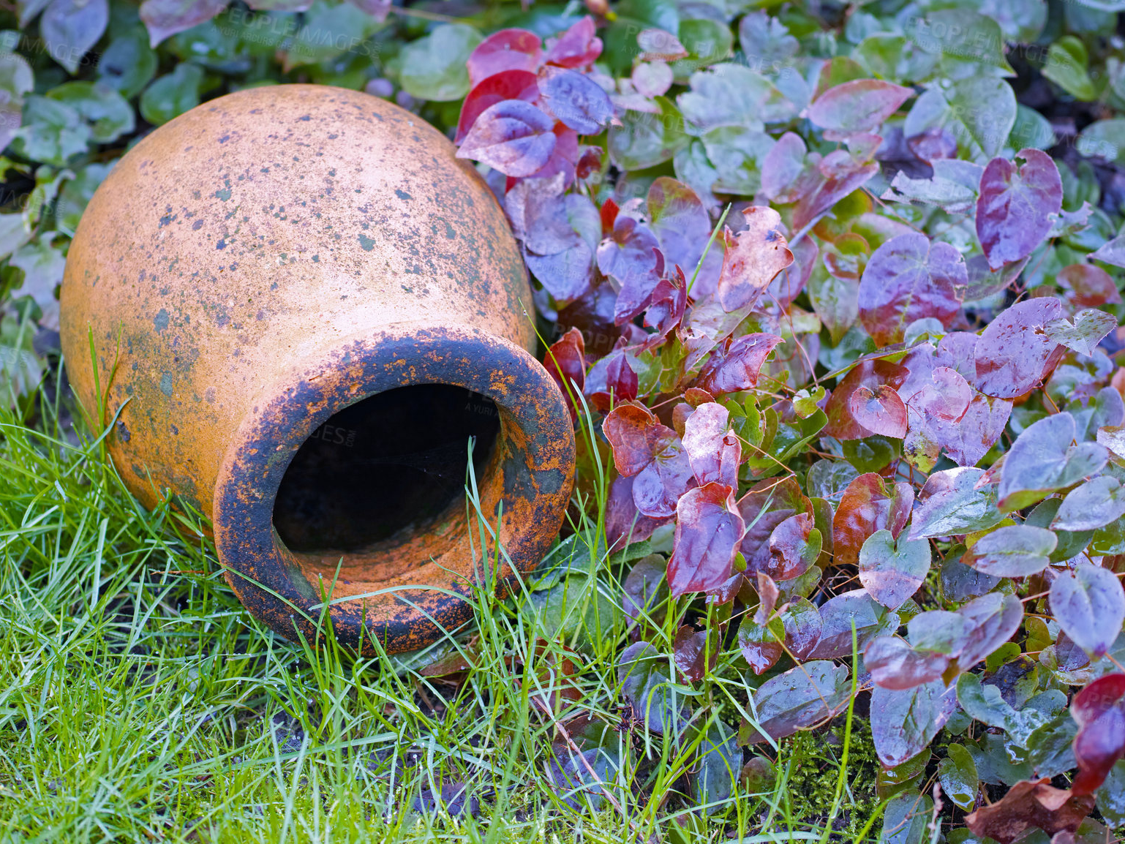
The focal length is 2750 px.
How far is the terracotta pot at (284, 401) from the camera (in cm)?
129.3
